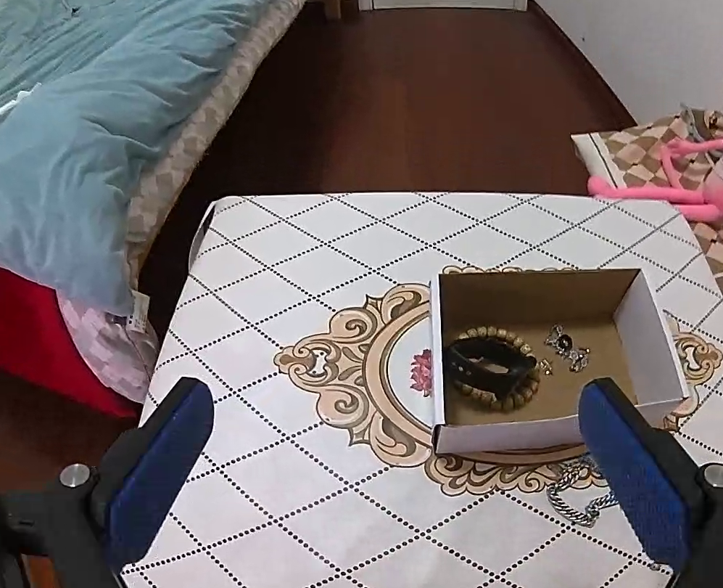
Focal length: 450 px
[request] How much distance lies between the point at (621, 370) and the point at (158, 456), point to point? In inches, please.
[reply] 14.3 inches
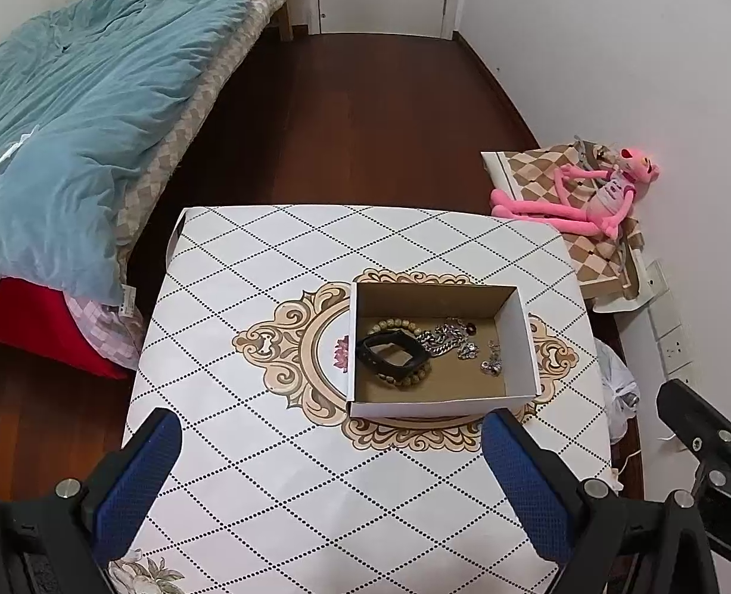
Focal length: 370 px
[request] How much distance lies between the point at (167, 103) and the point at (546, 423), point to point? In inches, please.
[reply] 31.2 inches
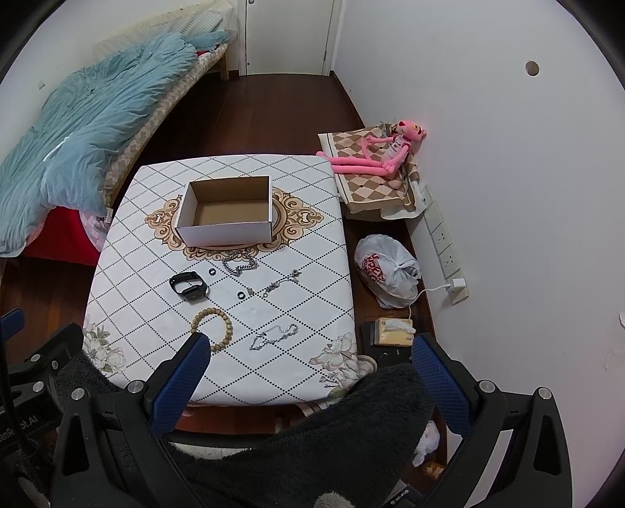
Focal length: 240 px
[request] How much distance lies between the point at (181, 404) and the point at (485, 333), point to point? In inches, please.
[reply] 28.5 inches
